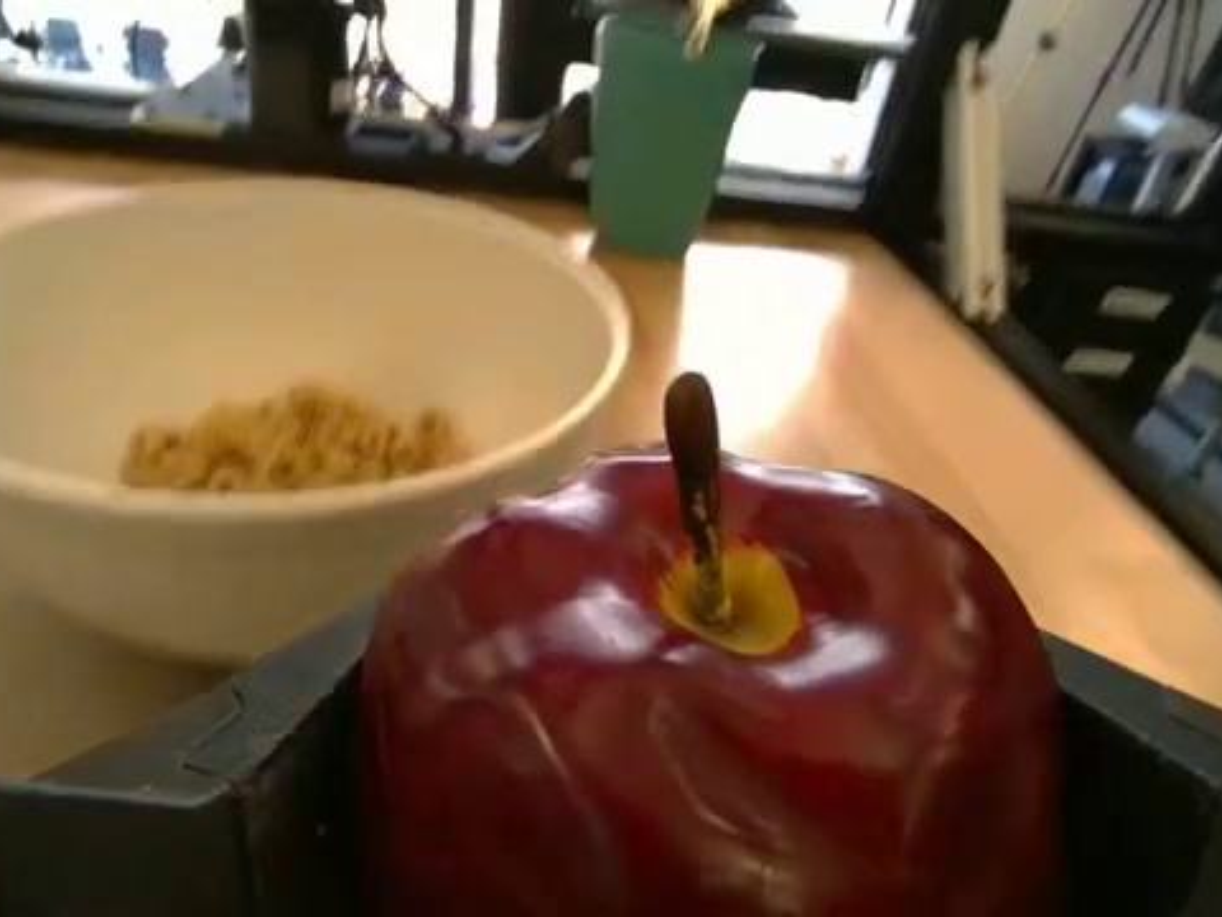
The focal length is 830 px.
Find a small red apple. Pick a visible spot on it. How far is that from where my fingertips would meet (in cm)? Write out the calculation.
Where the fingertips would meet: at (661, 611), depth ≈ 11.0 cm
Small red apple: at (706, 689), depth ≈ 6.2 cm
Forward = object depth - fingertip depth = 6.2 - 11.0 = -4.8 cm
Right of the fingertips ≈ -0.1 cm
Down from the fingertips ≈ -0.2 cm
Total distance = √(forward² + right² + down²) = √((-4.8)² + (-0.1)² + (-0.2)²) = 4.8 cm
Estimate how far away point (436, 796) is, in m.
0.065
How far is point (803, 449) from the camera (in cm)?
30.5
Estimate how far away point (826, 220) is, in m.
0.526
